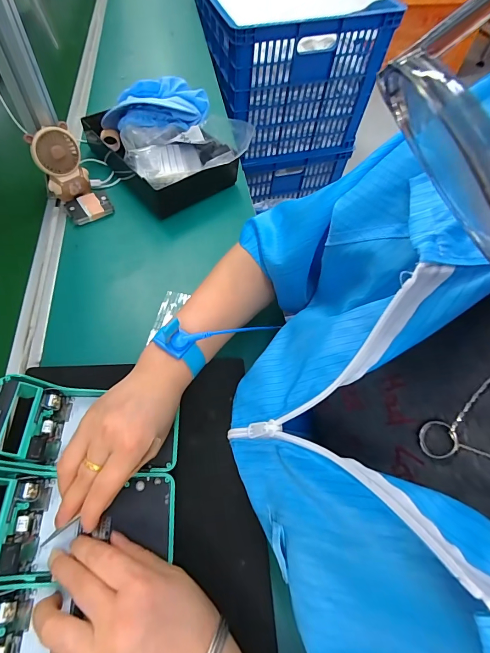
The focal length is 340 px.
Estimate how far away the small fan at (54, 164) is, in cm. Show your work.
Edge pixels: (43, 127), (74, 198)
Real span ≈ 12.2 cm
Span in the image = √((74 - 43)² + (198 - 127)²) = 77 px
Depth = focal length · real span / span in the image = 340 · 12.2 / 77 = 53.9 cm
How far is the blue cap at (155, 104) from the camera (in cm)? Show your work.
Edge pixels: (103, 115), (209, 113)
Real span ≈ 18.1 cm
Span in the image = √((209 - 103)² + (115 - 113)²) = 106 px
Depth = focal length · real span / span in the image = 340 · 18.1 / 106 = 58.1 cm
